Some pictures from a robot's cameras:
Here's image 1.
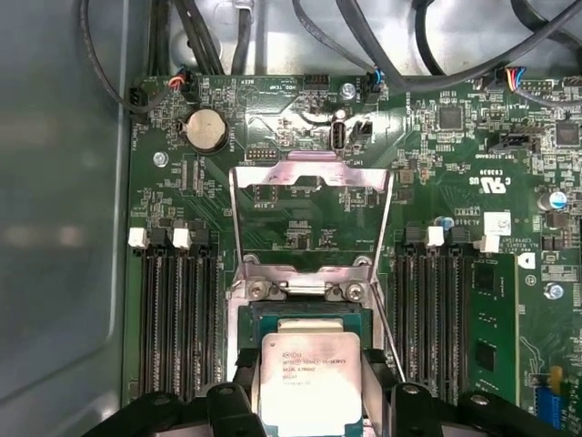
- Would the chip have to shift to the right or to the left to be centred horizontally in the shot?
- left
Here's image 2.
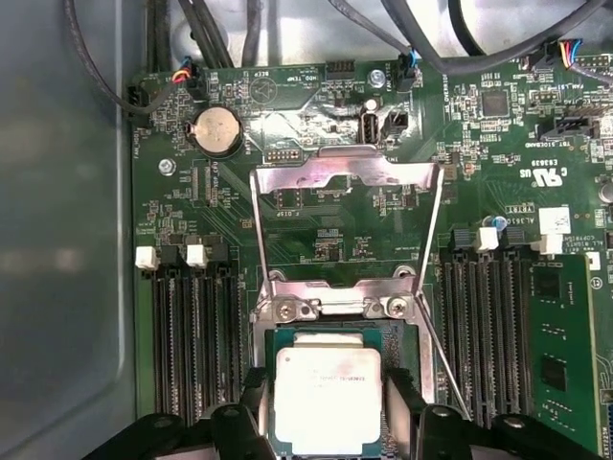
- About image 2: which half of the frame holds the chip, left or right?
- right
